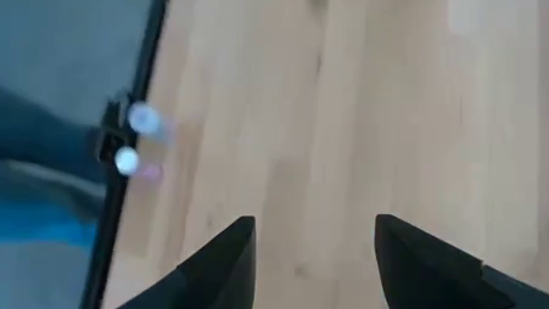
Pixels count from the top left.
Where along the depth axis is the spot at pixel (451, 121), counting from the camera? Reply in plain English. -> Somewhere near 0.424 m.
what depth is the spot at pixel (374, 77) at
Reply in plain English. -> It's 0.462 m away.
Is the spot at pixel (369, 274) or the spot at pixel (230, 286) the nearer one? Reply in plain English. -> The spot at pixel (230, 286) is closer to the camera.
Which is more close to camera, the spot at pixel (94, 4) or the spot at pixel (208, 239)? Reply in plain English. -> Going with the spot at pixel (208, 239).
The spot at pixel (208, 239) from the spot at pixel (94, 4), distance? Reply in plain English. -> Best guess: 1.641 m.
What is the distance between the camera and the spot at pixel (446, 177)? Reply in plain English. -> About 0.410 m.
Now find how far the spot at pixel (230, 286) is from the spot at pixel (451, 121). Reply in plain English. -> About 0.410 m apart.
